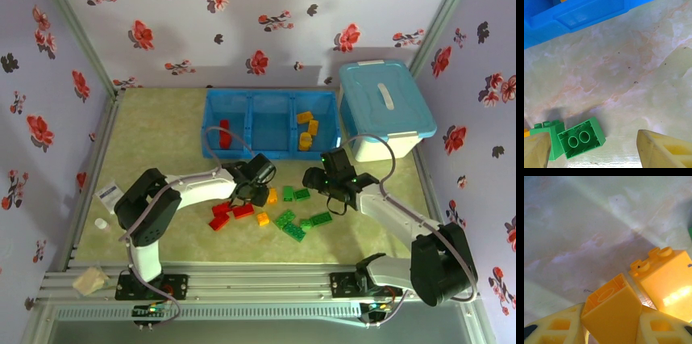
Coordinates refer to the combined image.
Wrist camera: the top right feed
> how much to move the arm left or right and up or down so it lines up with the green brick near x=581, y=138
A: left: 1 centimeter, down: 5 centimeters
B: left: 1 centimeter, up: 5 centimeters
A: left: 1 centimeter, down: 5 centimeters
